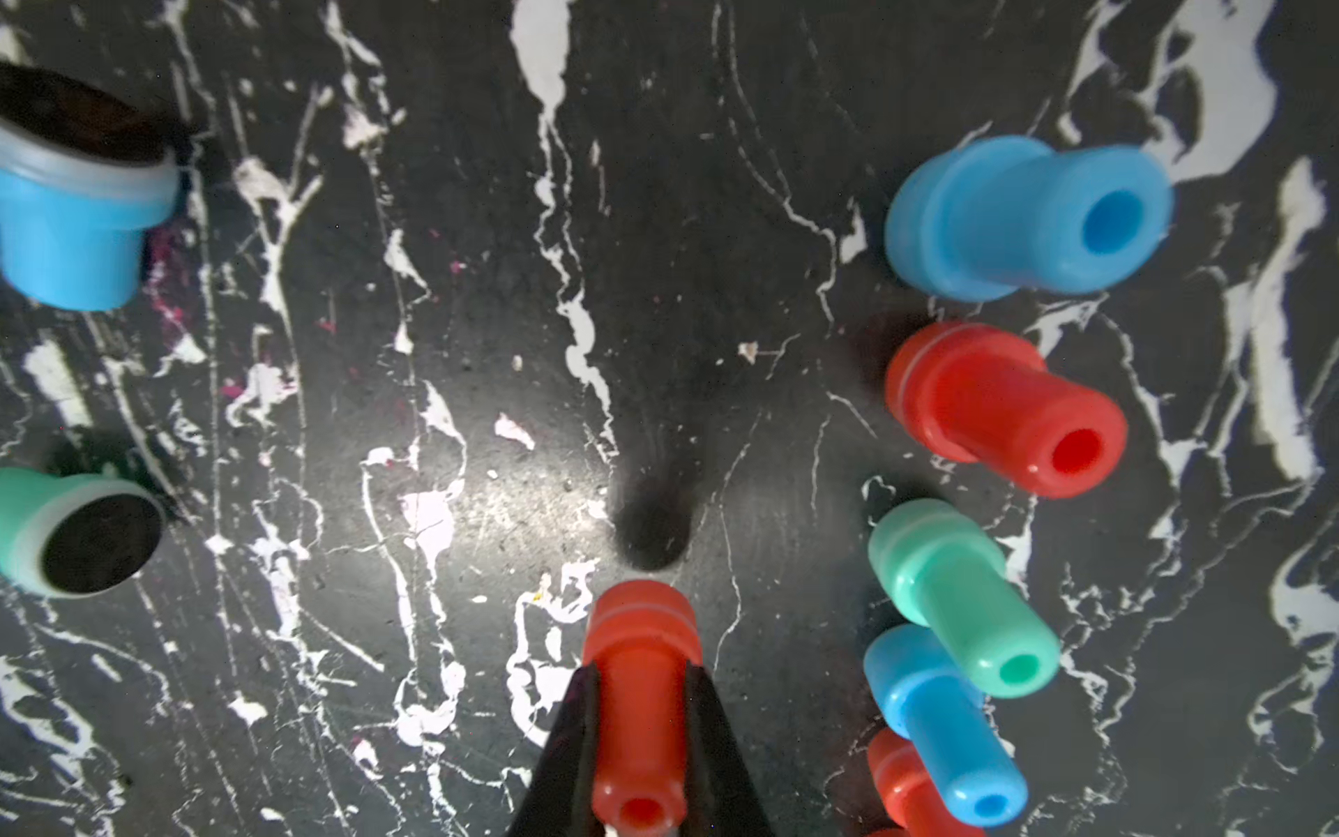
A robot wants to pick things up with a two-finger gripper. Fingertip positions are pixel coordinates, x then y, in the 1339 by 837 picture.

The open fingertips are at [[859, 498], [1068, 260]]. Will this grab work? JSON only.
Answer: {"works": false, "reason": "blocked"}

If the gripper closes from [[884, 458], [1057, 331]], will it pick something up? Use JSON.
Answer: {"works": true}

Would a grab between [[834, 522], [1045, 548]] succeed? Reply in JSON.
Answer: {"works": true}

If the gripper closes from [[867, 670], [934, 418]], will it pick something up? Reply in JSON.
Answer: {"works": false, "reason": "blocked"}

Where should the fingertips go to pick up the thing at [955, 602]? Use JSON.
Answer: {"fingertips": [[847, 614], [1020, 495]]}

